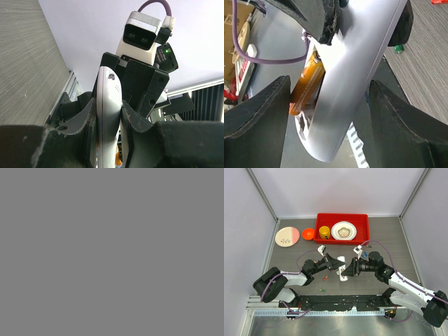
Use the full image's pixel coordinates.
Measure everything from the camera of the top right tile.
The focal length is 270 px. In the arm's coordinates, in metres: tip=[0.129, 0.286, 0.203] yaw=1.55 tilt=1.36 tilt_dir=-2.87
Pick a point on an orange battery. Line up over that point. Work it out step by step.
Orange battery: at (306, 84)
Where the gripper would land: (329, 82)
Offset right in the image ≈ 0.003 m
Offset up in the image ≈ -0.004 m
Image right, in the arm's axes = (cos(yaw), sin(yaw)) = (cos(1.55), sin(1.55)) = (0.021, 1.000)
Image up, in the arm's axes = (-sin(yaw), cos(yaw)) = (-1.000, 0.021)
Move = offset right · image right + offset up · image up = 0.003 · (0.021, 1.000) + (-0.004) · (-1.000, 0.021) = (0.004, 0.003) m
New position = tip + move = (0.129, 0.286) + (0.004, 0.003) = (0.133, 0.289) m
Distance to move = √(0.004² + 0.003²) = 0.005 m
Lined up already (within 0.02 m)? 0.005 < 0.02, so yes
